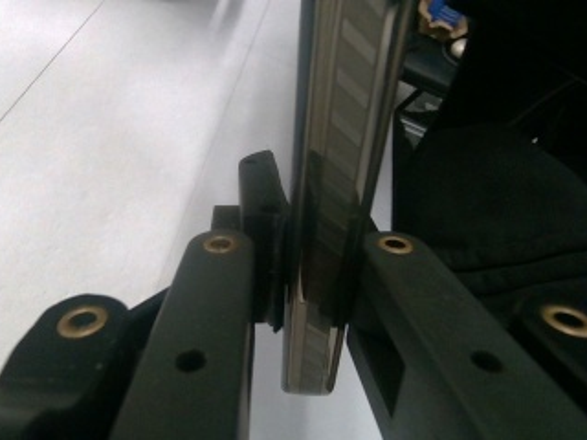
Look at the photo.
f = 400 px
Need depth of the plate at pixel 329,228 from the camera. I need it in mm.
80 millimeters
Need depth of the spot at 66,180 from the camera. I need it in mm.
165 millimeters
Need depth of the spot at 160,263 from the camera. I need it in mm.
165 millimeters
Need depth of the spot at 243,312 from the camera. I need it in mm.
62 millimeters
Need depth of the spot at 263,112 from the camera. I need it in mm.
234 millimeters
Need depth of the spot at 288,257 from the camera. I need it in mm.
90 millimeters
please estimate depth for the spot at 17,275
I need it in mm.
140 millimeters
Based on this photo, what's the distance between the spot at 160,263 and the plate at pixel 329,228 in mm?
108 millimeters
